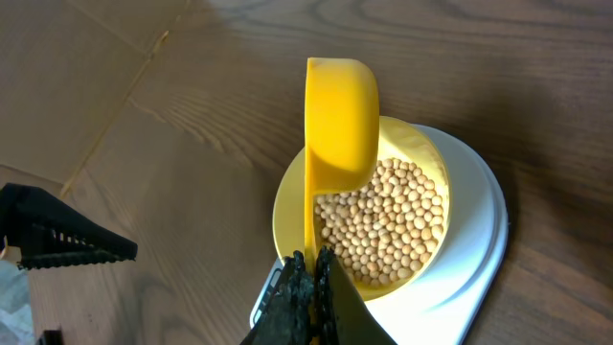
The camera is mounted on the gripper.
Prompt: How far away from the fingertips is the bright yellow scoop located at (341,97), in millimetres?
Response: 66 millimetres.

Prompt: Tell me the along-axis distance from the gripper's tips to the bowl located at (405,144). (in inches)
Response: 4.6 inches.

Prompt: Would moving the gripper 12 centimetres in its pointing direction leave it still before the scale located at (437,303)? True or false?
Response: False.

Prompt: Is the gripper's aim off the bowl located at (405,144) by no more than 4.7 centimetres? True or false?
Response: False.

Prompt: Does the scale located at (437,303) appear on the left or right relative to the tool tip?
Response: Right.

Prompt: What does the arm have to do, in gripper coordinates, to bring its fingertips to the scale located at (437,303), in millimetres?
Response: Right by 81 millimetres / down by 80 millimetres / forward by 66 millimetres.

